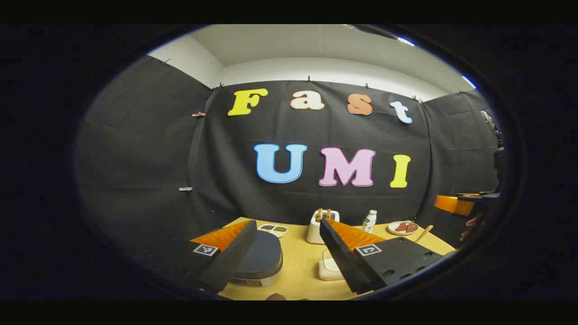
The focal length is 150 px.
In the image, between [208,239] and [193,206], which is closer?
[208,239]

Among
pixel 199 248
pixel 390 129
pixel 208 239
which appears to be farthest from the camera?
pixel 390 129

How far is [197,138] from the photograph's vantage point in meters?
0.919

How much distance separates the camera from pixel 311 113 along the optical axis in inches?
33.12

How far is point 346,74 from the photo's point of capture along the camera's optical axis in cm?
83.8

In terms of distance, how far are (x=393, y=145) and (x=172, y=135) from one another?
146.2 centimetres

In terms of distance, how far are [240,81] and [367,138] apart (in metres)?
1.154

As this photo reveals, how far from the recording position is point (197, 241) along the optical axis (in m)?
0.082

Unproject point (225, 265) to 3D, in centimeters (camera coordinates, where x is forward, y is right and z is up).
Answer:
(6.3, -4.1, -7.4)

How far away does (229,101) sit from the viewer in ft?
3.018

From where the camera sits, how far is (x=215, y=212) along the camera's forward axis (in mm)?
908

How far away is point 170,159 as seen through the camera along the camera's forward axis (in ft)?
2.461

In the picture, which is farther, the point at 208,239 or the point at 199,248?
the point at 208,239

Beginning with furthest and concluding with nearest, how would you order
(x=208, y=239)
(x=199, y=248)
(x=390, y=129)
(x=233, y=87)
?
1. (x=233, y=87)
2. (x=390, y=129)
3. (x=208, y=239)
4. (x=199, y=248)

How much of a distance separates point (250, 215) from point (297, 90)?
0.985 meters

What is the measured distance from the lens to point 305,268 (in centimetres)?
36.7

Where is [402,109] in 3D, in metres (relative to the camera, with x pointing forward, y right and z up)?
(0.687, 0.776, 0.425)

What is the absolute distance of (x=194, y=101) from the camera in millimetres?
869

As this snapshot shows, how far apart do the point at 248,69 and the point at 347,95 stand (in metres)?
0.933

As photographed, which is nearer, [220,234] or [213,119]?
[220,234]

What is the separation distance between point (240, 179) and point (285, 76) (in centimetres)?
95.7

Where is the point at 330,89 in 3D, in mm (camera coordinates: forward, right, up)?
(831, 284, 572)

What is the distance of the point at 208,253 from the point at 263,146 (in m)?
0.823
